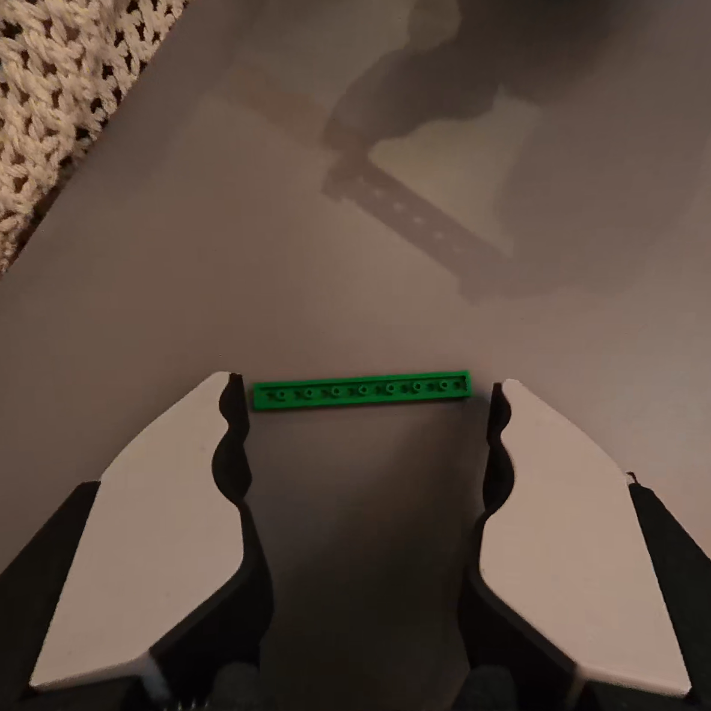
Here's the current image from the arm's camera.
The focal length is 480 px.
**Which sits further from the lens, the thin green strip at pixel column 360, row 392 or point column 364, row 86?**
point column 364, row 86

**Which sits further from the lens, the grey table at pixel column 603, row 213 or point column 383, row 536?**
the grey table at pixel column 603, row 213

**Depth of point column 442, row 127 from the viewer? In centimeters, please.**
18.6 centimeters

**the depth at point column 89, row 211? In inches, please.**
6.8 inches

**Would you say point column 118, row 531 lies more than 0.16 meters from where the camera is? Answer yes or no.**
no

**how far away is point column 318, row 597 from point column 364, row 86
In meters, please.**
0.177 meters

